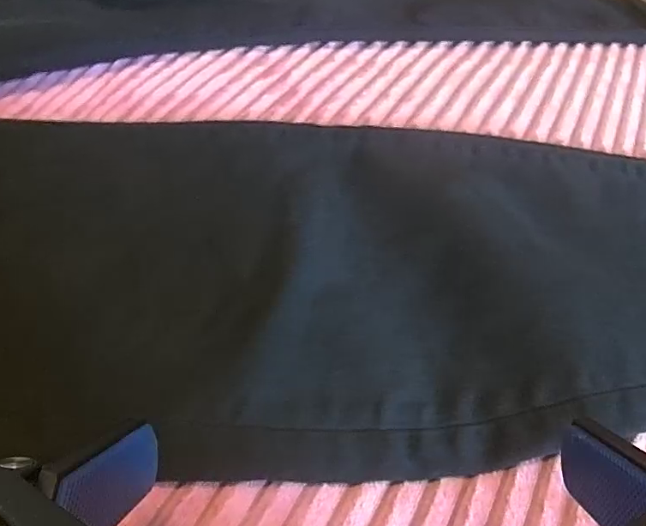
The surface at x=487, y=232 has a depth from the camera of 10.4 inches.
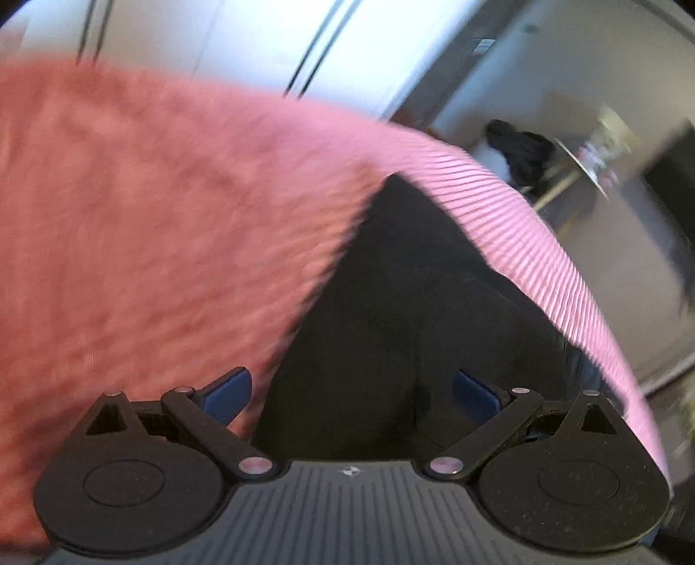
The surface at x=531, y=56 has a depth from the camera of 63.6 inches.
